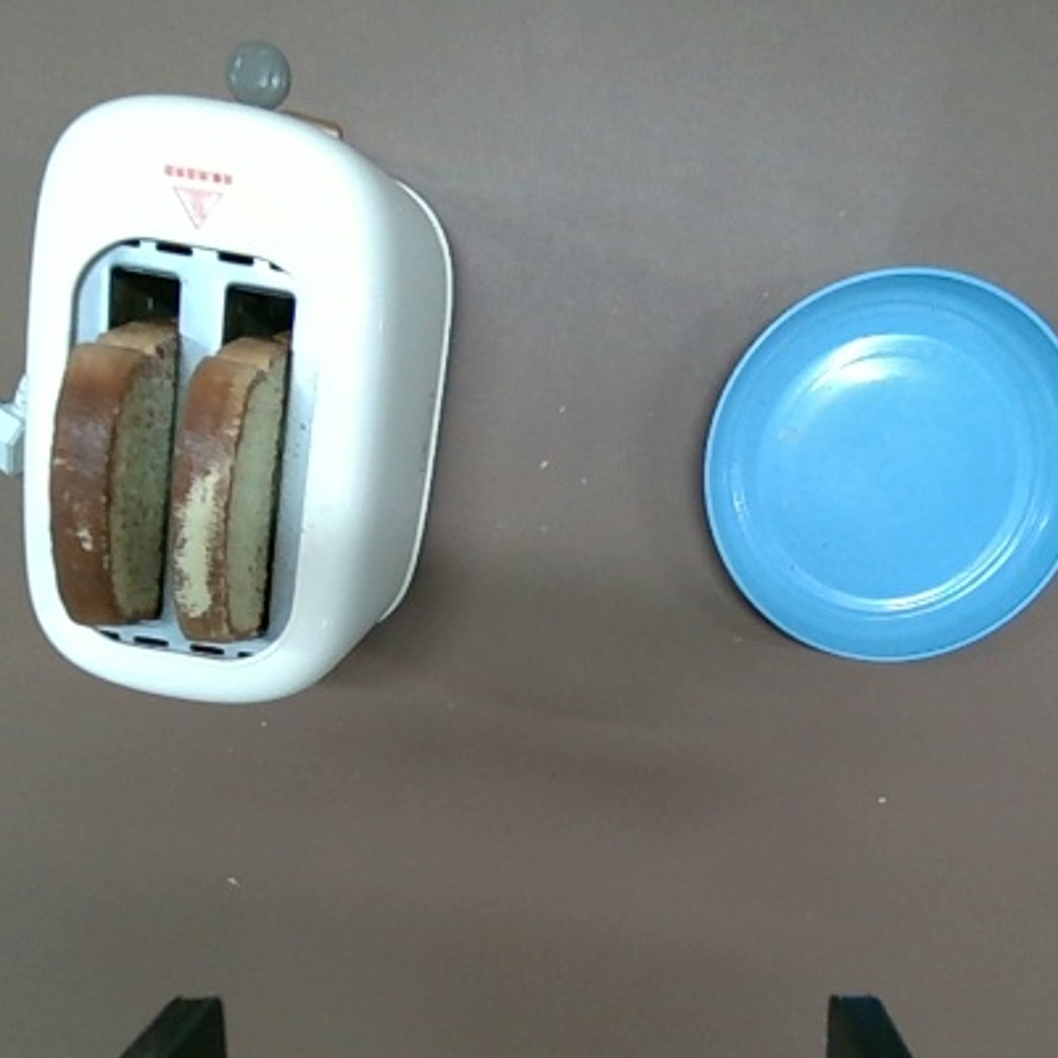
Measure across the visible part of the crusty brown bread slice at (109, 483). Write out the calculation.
Actual size ≈ 10.3 cm
Opposite edges: (99, 625), (120, 327)
Size in pixels = sqrt((120 - 99)^2 + (625 - 327)^2) = 299 px
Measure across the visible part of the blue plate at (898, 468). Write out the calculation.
Actual size ≈ 19.7 cm
Opposite edges: (899, 270), (899, 658)
Size in pixels = 658 - 270 = 388 px
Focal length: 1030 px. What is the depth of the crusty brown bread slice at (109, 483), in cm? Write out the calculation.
Distance = focal length * actual size / size in pixels = 1030 * 10.3 / 299 = 35.5 cm
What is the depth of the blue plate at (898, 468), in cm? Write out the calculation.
Distance = focal length * actual size / size in pixels = 1030 * 19.7 / 388 = 52.3 cm
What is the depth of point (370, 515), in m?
0.399
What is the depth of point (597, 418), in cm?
53.2
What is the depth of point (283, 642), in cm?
39.5
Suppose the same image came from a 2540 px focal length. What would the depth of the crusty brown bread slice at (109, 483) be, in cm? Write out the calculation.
Distance = focal length * actual size / size in pixels = 2540 * 10.3 / 299 = 87.5 cm
